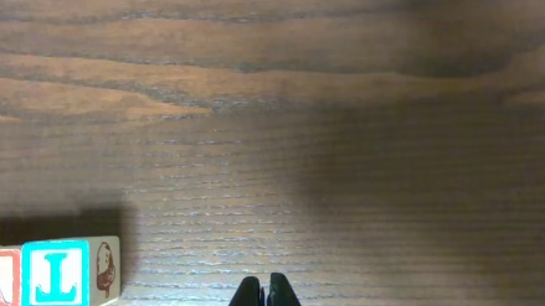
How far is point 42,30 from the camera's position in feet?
0.689

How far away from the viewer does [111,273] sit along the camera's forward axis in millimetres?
176

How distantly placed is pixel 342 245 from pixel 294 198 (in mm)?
30

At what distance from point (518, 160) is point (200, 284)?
15.6cm

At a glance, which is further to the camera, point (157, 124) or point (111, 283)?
point (157, 124)

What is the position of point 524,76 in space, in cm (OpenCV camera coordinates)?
(11.7, -3.6, 19.1)

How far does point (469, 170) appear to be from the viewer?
0.186 meters

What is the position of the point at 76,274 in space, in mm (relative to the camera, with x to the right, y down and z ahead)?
(-80, 49, 159)

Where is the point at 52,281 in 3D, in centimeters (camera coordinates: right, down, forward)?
(-9.0, 5.3, 15.9)

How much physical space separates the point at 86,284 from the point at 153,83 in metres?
0.099

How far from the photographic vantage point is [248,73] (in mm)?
199

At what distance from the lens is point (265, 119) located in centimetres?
19.5

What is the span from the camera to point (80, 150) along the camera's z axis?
19.8cm

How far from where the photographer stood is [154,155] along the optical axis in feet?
0.642

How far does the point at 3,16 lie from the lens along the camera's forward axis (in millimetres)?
213

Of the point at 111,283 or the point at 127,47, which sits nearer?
the point at 111,283

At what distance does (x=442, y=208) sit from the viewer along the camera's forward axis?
0.603 feet

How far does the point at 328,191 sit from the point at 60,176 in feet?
0.435

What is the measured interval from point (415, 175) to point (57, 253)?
0.521ft

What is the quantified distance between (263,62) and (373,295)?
12.1 centimetres
